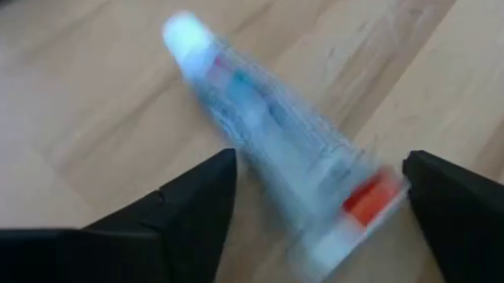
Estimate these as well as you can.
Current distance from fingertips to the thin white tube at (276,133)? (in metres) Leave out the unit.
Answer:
0.021
